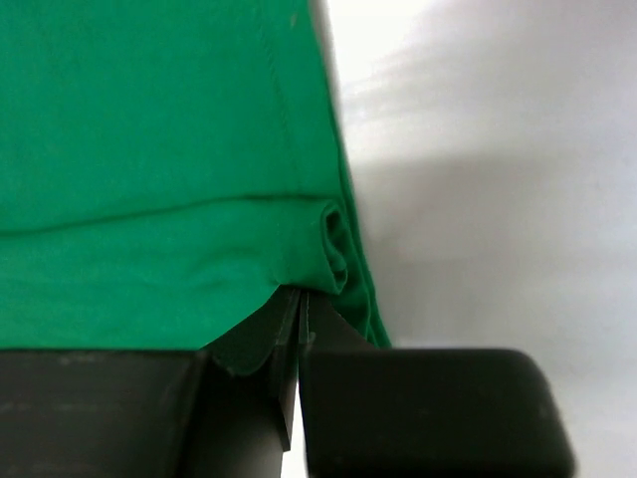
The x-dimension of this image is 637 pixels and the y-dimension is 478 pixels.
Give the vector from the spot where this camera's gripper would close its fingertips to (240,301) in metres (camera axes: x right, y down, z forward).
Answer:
(-0.028, 0.008, 0.022)

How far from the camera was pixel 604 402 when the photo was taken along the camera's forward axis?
0.148 metres

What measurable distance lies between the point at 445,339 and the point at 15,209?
0.647 ft

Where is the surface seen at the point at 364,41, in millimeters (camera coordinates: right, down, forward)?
(12, -52, 98)

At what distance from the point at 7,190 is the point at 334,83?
0.158 meters

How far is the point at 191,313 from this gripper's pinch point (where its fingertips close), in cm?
6.7

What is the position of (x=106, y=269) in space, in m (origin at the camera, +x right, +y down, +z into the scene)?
(-0.100, 0.011, 0.182)

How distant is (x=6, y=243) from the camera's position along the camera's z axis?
191 mm

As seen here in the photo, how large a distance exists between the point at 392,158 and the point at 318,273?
50mm

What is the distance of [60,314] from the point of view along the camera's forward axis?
219 mm

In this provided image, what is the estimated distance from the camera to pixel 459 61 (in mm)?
95

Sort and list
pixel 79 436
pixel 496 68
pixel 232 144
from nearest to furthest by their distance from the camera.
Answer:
1. pixel 79 436
2. pixel 496 68
3. pixel 232 144

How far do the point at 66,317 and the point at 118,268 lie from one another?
0.072m

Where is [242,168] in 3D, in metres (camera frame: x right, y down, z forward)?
(-0.027, -0.027, 0.136)

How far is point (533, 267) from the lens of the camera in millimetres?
123

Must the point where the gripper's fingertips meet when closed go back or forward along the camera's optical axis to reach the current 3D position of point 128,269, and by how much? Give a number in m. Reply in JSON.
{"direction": "forward", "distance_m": 0.029}

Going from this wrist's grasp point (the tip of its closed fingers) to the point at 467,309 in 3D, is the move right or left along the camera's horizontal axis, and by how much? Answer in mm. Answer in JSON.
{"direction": "right", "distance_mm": 60}

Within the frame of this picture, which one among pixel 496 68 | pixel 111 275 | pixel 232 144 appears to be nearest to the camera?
pixel 496 68

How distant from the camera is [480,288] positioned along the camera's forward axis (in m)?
0.133

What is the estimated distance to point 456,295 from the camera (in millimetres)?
137

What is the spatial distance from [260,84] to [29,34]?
7.8 centimetres

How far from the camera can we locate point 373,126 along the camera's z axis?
11.1 centimetres

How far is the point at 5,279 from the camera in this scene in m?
0.208

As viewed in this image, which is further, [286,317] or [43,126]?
[43,126]

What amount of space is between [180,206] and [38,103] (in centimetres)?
6.2

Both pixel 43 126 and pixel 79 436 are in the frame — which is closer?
pixel 79 436

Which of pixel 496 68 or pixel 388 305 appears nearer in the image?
pixel 496 68
